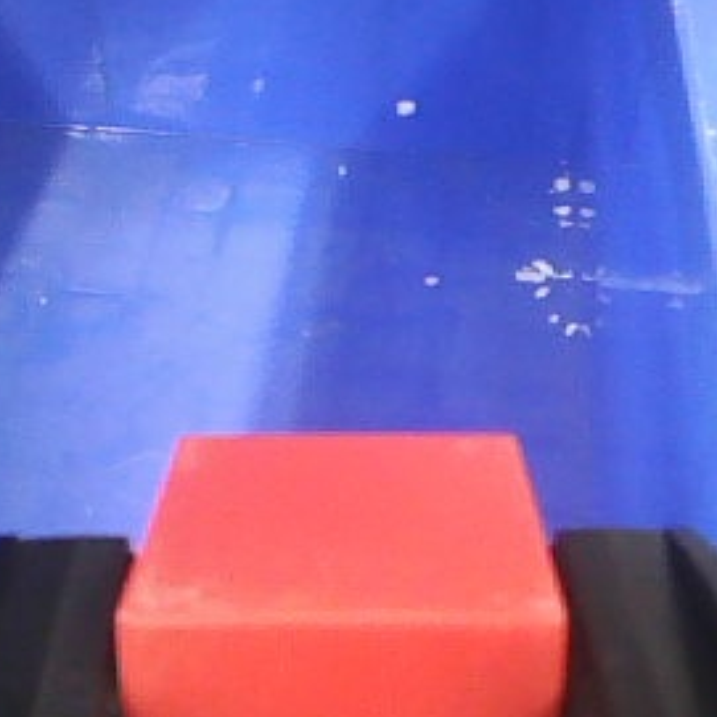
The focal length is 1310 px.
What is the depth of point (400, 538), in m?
0.101
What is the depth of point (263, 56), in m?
0.589
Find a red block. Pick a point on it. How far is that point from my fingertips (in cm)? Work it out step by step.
Where the fingertips would meet: at (341, 592), depth ~ 12.0 cm
Red block: at (345, 604), depth ~ 9.3 cm
Ahead = object depth - fingertip depth = 9.3 - 12.0 = -2.7 cm
Right of the fingertips ~ 0.0 cm
Down from the fingertips ~ -0.6 cm
Straight-line distance = sqrt(ahead**2 + right**2 + down**2) = sqrt((-2.7)**2 + 0.0**2 + (-0.6)**2) = 2.8 cm
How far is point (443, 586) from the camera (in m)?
0.096
